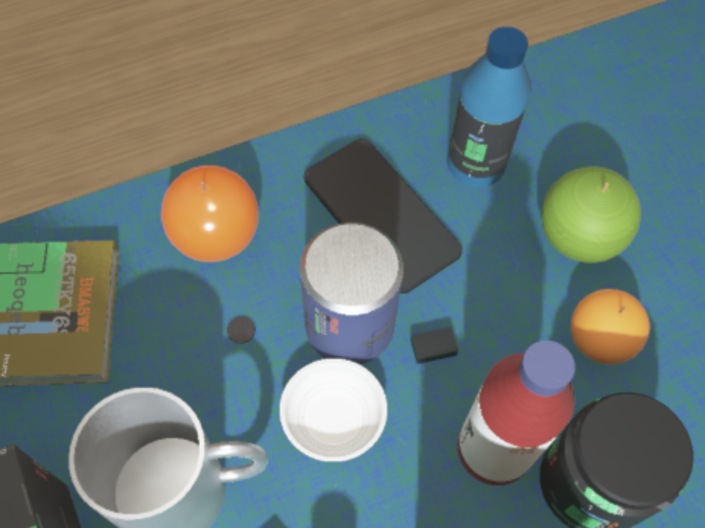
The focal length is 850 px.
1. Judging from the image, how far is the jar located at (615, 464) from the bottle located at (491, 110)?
28.6cm
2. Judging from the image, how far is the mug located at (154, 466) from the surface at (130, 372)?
8.3cm
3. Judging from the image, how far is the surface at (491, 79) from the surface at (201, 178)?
23.9cm
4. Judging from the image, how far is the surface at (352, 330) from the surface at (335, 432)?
9.2cm
